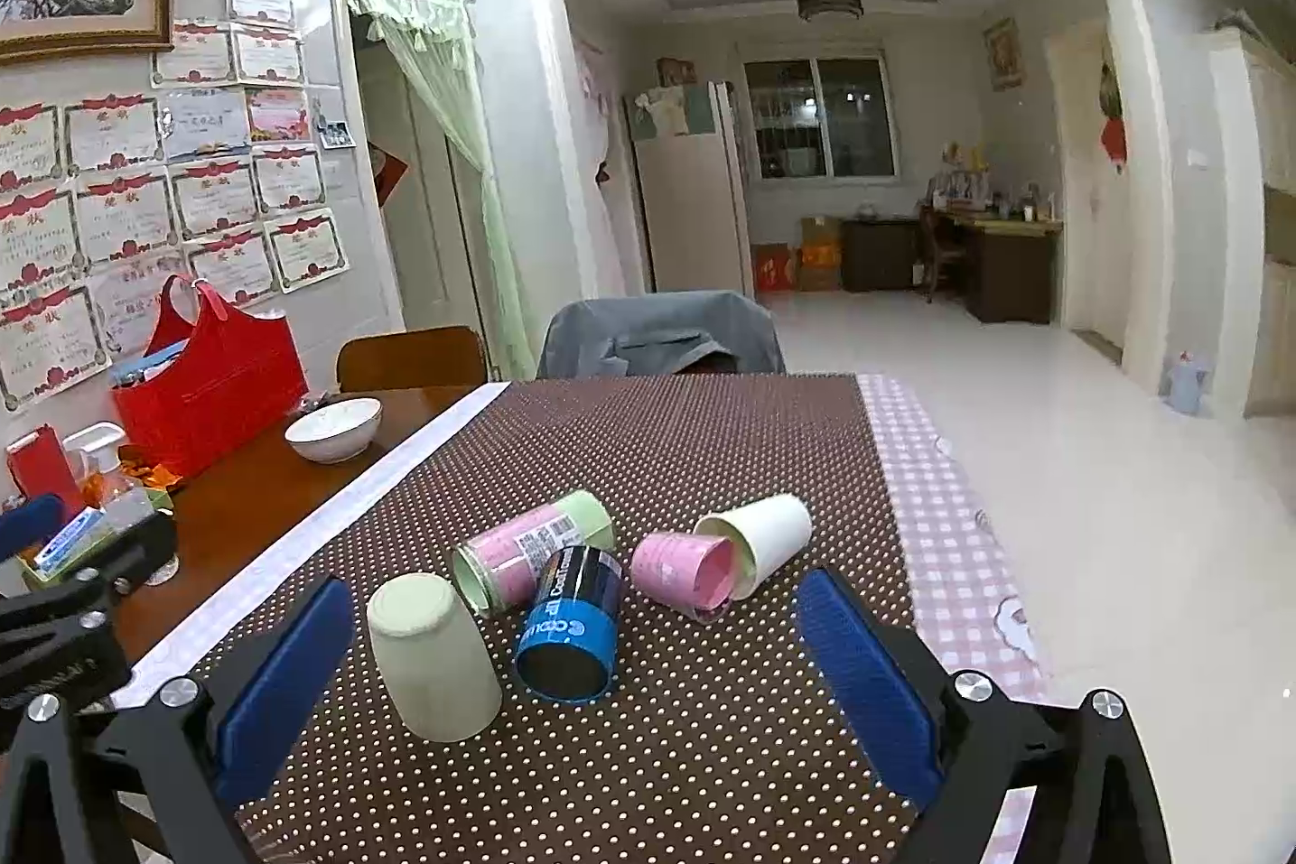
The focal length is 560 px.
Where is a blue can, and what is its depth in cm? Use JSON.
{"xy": [565, 655], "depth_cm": 34.0}
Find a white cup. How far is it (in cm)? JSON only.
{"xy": [430, 651], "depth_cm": 30.8}
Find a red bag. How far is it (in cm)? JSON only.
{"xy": [235, 378], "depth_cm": 98.0}
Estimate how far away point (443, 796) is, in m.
0.288
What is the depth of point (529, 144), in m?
2.370
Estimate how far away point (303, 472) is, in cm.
80.9
